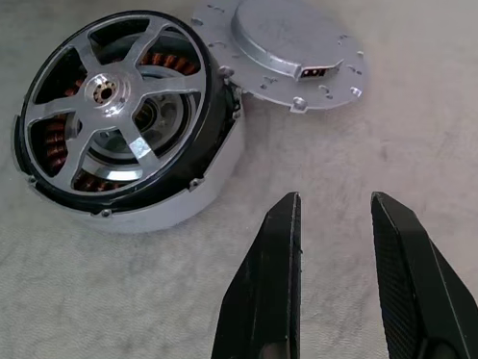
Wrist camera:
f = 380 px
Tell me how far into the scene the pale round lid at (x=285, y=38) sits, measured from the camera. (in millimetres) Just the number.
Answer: 178
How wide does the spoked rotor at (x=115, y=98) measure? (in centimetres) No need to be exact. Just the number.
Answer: 8
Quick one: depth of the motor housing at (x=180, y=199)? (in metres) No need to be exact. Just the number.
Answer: 0.14
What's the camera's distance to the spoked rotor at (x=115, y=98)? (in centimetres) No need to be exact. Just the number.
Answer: 14
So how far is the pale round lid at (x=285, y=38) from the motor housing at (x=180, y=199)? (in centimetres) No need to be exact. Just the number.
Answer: 9
